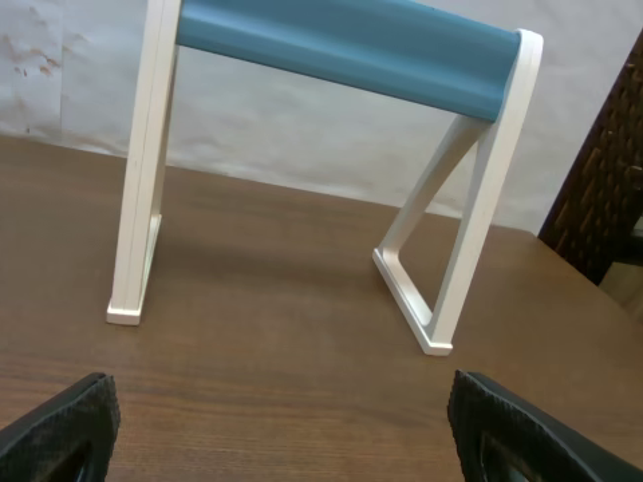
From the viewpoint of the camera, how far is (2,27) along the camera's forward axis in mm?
501

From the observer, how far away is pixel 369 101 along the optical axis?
65.0 centimetres

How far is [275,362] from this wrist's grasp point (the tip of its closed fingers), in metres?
0.270

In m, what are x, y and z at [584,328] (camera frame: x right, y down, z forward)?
(0.324, 0.109, 0.569)

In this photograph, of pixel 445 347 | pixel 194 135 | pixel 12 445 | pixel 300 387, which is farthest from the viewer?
pixel 194 135

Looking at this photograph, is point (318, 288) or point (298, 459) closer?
point (298, 459)

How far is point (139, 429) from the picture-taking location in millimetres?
270

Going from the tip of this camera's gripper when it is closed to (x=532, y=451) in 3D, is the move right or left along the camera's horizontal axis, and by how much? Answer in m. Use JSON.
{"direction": "right", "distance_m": 0.042}

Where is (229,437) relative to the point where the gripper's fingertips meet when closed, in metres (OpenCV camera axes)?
(-0.053, 0.099, 0.187)

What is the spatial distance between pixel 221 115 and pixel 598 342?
0.562 metres

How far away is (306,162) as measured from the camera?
0.673 m

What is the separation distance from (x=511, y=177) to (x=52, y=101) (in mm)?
721

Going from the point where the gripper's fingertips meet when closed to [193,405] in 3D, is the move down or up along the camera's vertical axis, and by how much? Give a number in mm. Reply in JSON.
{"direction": "down", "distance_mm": 83}

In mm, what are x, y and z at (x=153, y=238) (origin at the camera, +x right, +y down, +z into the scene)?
(-169, -2, 429)

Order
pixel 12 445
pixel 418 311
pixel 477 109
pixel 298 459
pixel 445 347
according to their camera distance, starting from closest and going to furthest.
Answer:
pixel 12 445 < pixel 298 459 < pixel 477 109 < pixel 445 347 < pixel 418 311

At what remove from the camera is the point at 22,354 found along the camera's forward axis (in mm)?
288

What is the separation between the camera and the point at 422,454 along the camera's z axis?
325 mm

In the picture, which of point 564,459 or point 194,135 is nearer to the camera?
point 564,459

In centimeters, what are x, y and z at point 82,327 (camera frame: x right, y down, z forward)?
(-18.6, 6.7, 32.5)

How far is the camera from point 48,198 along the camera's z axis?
46.0cm

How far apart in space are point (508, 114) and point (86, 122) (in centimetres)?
51.6

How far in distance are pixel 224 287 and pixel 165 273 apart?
5.8 cm

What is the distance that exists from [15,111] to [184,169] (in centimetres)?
23.0

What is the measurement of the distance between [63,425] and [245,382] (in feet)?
0.889

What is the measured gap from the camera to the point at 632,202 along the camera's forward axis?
0.919 metres

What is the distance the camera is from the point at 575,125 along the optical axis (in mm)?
760

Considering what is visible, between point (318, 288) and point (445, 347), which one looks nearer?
point (445, 347)
